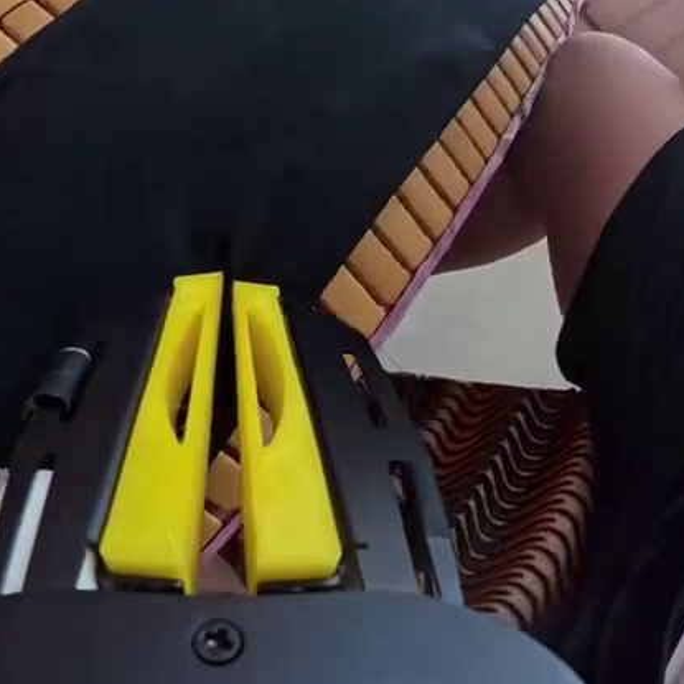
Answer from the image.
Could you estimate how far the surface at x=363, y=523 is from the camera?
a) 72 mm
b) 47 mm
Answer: a)
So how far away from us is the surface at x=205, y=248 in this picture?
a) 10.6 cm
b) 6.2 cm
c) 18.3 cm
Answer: c)
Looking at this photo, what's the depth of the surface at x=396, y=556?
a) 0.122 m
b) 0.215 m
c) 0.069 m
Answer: c)
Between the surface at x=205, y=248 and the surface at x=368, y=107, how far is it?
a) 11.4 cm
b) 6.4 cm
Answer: a)
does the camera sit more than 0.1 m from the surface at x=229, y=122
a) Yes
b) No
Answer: a)
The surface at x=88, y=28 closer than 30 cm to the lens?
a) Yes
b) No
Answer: a)
